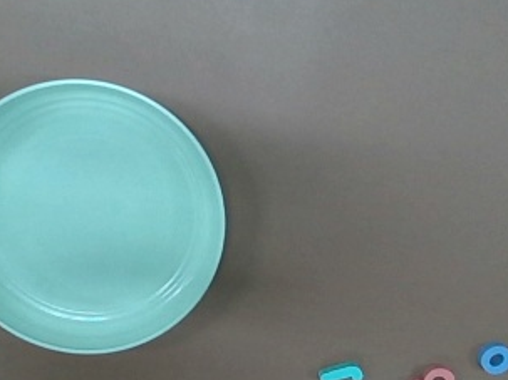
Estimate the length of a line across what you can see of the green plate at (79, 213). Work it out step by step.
Actual size ≈ 19.5 cm
Opposite edges: (81, 81), (81, 352)
Size in the image = 352 - 81 = 271 px
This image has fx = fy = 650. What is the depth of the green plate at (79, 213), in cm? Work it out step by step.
Depth = focal length · actual size / size in the image = 650 · 19.5 / 271 = 46.8 cm
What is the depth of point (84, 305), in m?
0.487
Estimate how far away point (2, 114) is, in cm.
43.2
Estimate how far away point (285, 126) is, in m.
0.454
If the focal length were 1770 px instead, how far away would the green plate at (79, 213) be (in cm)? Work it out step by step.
Depth = focal length · actual size / size in the image = 1770 · 19.5 / 271 = 127.4 cm
